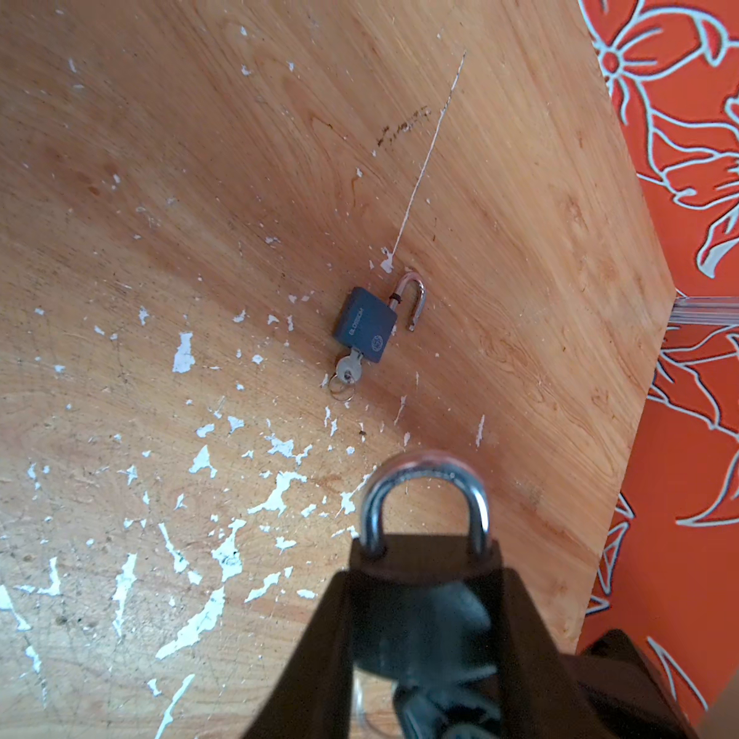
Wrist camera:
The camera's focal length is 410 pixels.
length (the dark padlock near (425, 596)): 4.7 cm
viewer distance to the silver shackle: 8.0 cm
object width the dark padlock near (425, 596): 3.0 cm
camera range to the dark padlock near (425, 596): 8.1 cm
